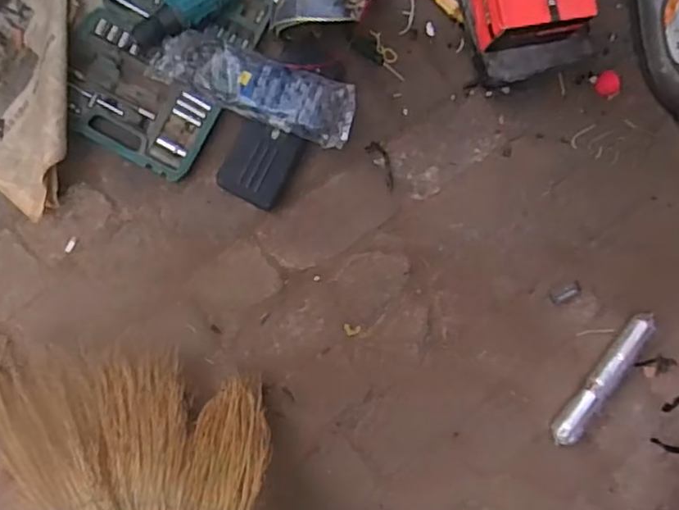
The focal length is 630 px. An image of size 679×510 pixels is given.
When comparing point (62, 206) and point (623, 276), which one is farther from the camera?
point (623, 276)

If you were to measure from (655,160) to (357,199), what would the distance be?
530 millimetres

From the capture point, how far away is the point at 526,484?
109.4 cm

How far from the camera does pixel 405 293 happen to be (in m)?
1.073

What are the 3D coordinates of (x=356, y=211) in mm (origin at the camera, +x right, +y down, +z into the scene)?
(29, -73, 1067)

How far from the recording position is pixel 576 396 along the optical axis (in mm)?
1093

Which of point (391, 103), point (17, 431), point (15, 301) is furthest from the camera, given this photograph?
point (391, 103)

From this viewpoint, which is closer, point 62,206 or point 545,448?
point 62,206

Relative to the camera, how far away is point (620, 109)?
1.125 metres

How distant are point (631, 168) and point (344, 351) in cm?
59.3

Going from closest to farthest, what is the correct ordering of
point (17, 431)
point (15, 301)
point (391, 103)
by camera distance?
point (17, 431), point (15, 301), point (391, 103)

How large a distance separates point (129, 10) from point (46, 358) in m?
0.558

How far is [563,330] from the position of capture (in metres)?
1.112

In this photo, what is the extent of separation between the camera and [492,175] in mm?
1103

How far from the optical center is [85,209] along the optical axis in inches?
39.36

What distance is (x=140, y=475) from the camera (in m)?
0.781

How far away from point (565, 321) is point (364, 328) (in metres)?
0.357

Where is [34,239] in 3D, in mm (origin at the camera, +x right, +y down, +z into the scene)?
(-481, -25, 984)

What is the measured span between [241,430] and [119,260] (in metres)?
0.347

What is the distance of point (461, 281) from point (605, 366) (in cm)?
28.7

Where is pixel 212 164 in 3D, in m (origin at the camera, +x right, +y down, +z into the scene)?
(-0.205, -0.145, 1.015)

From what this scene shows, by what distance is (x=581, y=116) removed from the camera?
44.25 inches
